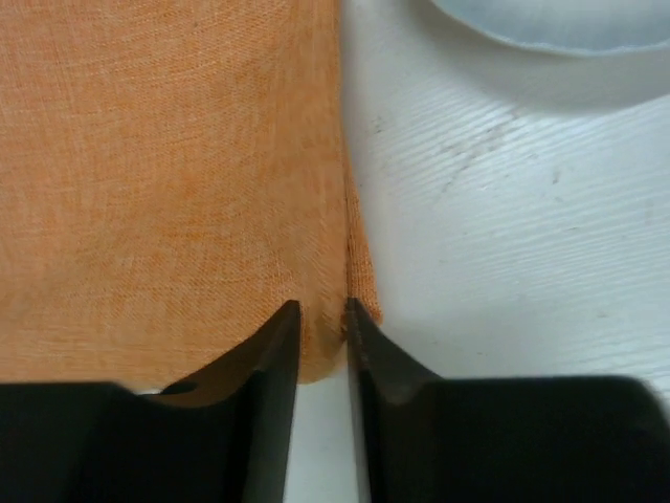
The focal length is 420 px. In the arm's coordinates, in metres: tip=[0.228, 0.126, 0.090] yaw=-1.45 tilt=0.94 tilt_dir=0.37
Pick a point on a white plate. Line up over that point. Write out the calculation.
White plate: pixel (566, 26)
Going straight down, the gripper lands at: (361, 296)
Gap right in the image ≈ 0.086 m
Gap up in the image ≈ 0.102 m
Image right, in the arm's axes = (cos(yaw), sin(yaw)) = (cos(-1.45), sin(-1.45)) = (0.121, -0.993)
Image up, in the arm's axes = (-sin(yaw), cos(yaw)) = (0.993, 0.121)
Move = gap right · image right + gap up · image up = 0.086 · (0.121, -0.993) + 0.102 · (0.993, 0.121) = (0.112, -0.073) m
New position = tip + move = (0.228, 0.126) + (0.112, -0.073) = (0.340, 0.053) m
Distance to move = √(0.112² + (-0.073)²) = 0.134 m
Lined up already (within 0.02 m)? 0.134 ≥ 0.02, so no
